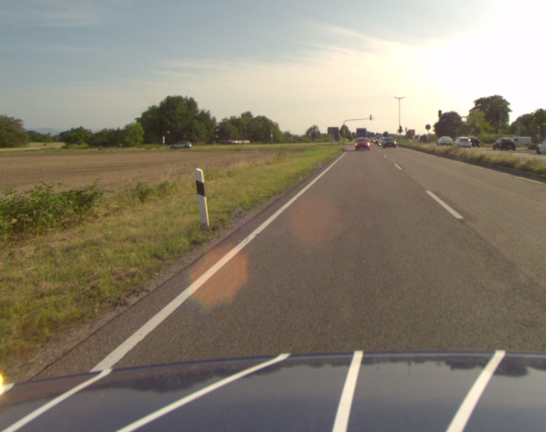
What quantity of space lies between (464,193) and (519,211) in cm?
272

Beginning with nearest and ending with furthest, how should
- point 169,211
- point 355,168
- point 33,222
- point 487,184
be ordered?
point 33,222 → point 169,211 → point 487,184 → point 355,168

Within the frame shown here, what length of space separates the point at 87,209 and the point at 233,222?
4.05m

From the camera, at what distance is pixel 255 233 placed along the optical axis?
7.93 metres

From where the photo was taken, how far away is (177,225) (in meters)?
9.09

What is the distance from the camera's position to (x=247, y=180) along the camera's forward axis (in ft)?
60.1

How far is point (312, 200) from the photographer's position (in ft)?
37.6

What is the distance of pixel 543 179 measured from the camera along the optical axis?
11793mm

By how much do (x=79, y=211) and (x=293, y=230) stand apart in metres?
5.93

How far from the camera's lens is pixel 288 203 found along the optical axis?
11209 mm

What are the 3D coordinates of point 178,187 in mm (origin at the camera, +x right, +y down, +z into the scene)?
(-3269, -1138, 16494)

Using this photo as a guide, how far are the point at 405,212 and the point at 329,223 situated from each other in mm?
1891

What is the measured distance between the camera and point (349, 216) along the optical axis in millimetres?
8853

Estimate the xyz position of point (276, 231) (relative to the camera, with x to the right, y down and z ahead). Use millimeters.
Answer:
(130, 262, 7946)

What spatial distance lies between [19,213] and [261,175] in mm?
10973

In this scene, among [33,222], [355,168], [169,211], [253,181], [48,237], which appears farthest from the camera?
[355,168]

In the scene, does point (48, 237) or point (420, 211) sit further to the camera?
point (48, 237)

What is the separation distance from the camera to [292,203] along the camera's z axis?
1113 centimetres

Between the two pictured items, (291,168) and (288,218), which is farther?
(291,168)

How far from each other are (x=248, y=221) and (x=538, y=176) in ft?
32.1

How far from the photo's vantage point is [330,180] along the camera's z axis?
1606 cm

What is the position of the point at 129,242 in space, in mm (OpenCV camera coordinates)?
(-2295, 380, 7882)

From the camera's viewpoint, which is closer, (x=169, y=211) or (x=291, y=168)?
(x=169, y=211)
